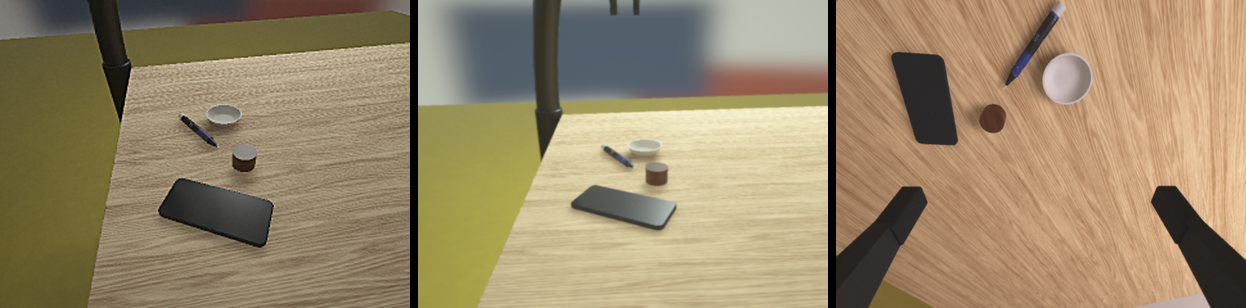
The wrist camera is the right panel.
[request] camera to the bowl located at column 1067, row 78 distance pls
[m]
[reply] 0.346
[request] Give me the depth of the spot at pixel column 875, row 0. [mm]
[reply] 288
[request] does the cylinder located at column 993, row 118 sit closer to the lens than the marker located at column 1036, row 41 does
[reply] no
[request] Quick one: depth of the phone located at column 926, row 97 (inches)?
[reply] 14.0
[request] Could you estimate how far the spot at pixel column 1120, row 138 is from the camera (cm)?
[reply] 41.5
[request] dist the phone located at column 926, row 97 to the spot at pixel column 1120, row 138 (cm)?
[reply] 35.6
